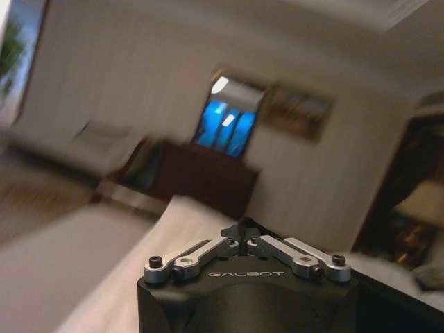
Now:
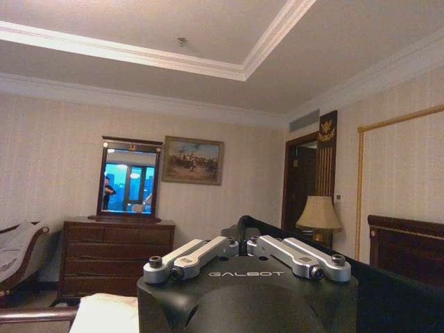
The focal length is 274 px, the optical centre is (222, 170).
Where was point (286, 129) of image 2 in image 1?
[416, 101]
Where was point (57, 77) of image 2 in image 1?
[187, 0]
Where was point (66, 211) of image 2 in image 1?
[167, 132]
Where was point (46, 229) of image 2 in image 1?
[149, 143]
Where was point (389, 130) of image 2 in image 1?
out of view
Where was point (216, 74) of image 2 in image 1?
[353, 14]
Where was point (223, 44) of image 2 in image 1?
out of view
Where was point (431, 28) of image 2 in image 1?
out of view
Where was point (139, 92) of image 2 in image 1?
[259, 28]
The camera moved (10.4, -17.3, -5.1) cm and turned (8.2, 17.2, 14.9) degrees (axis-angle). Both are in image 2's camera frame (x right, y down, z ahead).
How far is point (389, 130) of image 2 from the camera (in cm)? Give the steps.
In image 1: out of view, so can't triangulate
Depth: about 222.2 cm
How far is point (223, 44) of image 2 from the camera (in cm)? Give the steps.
In image 1: out of view, so can't triangulate
Depth: about 241.4 cm
